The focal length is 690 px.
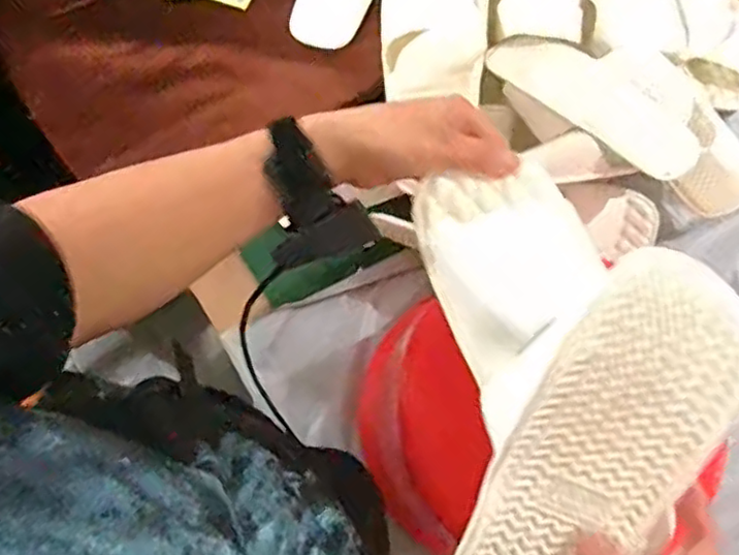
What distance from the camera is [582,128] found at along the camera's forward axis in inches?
28.25

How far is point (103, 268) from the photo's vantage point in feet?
1.361

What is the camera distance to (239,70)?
76.1cm

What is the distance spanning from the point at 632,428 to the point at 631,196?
17.93 inches

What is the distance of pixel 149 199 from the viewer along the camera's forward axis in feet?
1.362

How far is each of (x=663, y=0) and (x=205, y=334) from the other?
65.6 centimetres

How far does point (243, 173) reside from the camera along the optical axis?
43.3 centimetres

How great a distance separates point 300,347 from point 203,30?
0.378m

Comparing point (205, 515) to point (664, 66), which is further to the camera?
point (664, 66)

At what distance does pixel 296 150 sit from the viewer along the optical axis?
0.442 meters

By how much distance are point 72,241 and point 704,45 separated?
732 millimetres

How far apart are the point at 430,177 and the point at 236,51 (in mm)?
400

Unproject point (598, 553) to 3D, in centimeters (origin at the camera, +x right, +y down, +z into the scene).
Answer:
(13.2, 15.9, 41.2)

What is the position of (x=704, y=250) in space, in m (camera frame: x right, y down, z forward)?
(0.397, -0.033, 0.829)

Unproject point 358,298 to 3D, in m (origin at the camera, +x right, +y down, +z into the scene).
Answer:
(-0.013, 0.023, 0.793)

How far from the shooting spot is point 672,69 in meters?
0.790

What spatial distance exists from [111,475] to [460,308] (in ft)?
0.855

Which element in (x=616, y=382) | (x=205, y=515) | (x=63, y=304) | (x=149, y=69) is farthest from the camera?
(x=149, y=69)

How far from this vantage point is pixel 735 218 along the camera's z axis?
83.8 cm

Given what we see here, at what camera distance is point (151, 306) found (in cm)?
44.5

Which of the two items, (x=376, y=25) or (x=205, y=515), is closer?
(x=205, y=515)

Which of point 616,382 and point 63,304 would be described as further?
point 63,304

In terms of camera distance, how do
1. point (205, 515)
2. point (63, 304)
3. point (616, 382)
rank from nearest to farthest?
point (205, 515), point (616, 382), point (63, 304)
